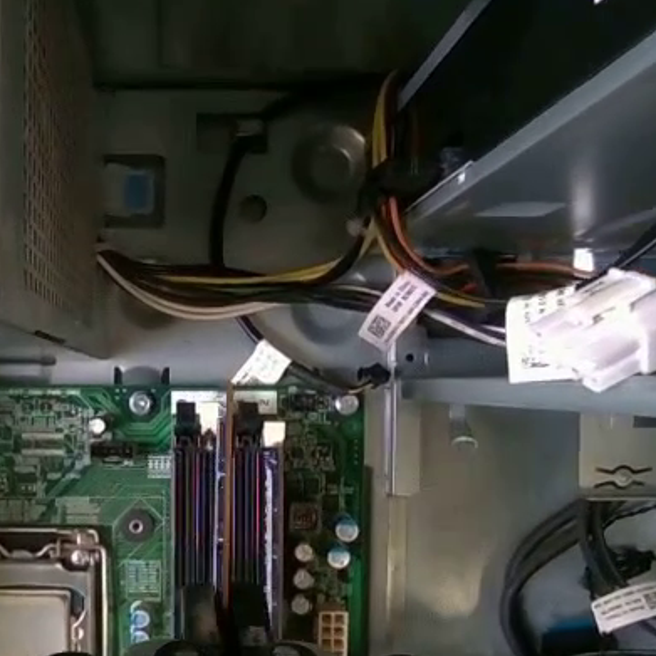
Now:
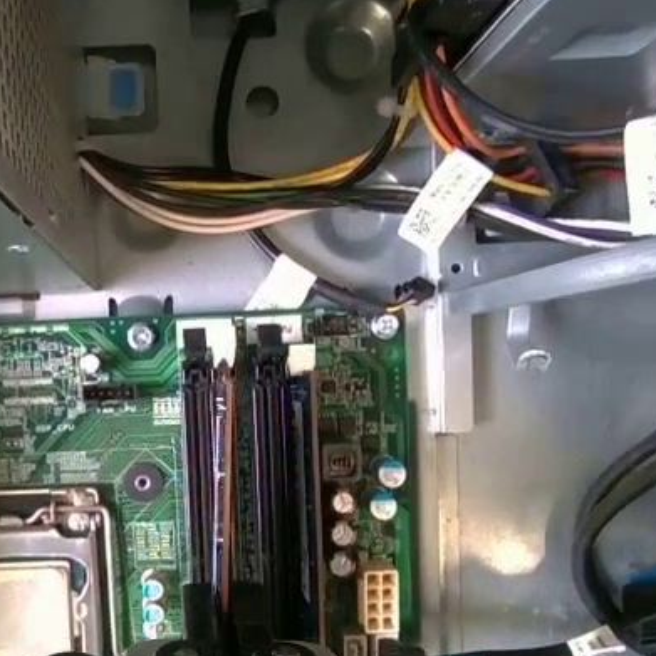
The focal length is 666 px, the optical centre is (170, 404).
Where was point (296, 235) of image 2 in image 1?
[276, 321]
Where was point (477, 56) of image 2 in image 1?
[420, 208]
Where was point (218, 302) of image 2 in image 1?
[208, 375]
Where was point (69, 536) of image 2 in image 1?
[71, 569]
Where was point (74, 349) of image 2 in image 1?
[83, 411]
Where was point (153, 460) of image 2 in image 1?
[146, 507]
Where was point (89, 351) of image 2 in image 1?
[96, 414]
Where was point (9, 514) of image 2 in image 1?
[20, 548]
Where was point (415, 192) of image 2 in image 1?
[376, 295]
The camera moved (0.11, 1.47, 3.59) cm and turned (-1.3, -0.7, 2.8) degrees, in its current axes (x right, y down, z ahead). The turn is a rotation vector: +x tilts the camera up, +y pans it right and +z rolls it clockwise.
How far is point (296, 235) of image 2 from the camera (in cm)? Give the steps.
Match in image 1: (276, 321)
Lens distortion: small
Corrected for the turn = (276, 321) rotated by (1.3, 0.7, -2.8) degrees = (280, 300)
Parallax in y = 300 - 235 = 65 px
Pixels from centre = 300 - 404 = -104 px
Depth = (focal length · move down - pixels from centre · move ahead) / parallax = (666 · 1.47 - (-104) · 3.59) / 65 = (979.02 - (-373.36)) / 65 = 1352.38 / 65 = 20.8 cm
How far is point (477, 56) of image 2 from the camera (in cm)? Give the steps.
Match in image 1: (420, 208)
Lens distortion: small
Corrected for the turn = (420, 208) rotated by (1.3, 0.7, -2.8) degrees = (421, 178)
Parallax in y = 178 - 56 = 122 px
Pixels from centre = 178 - 404 = -226 px
Depth = (focal length · move down - pixels from centre · move ahead) / parallax = (666 · 1.47 - (-226) · 3.59) / 122 = (979.02 - (-811.34)) / 122 = 1790.36 / 122 = 14.7 cm
